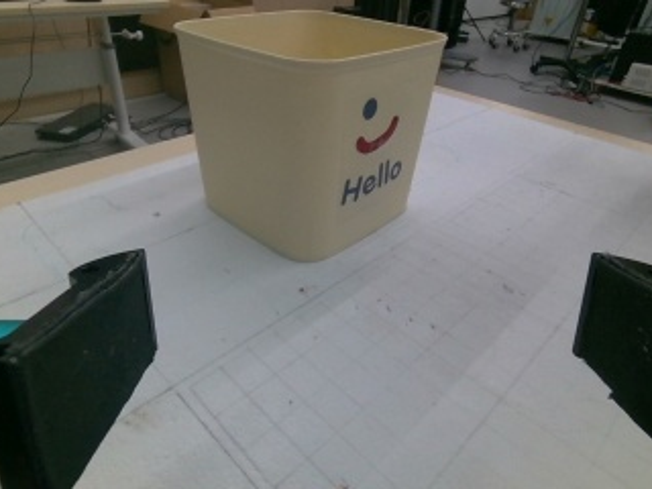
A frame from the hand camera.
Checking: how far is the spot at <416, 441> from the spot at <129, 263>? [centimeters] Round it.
18
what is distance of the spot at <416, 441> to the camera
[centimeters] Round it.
21
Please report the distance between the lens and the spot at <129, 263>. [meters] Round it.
0.09
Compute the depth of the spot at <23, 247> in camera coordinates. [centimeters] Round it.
32
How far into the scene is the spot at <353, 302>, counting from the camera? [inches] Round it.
12
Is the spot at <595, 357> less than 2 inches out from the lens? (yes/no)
No.
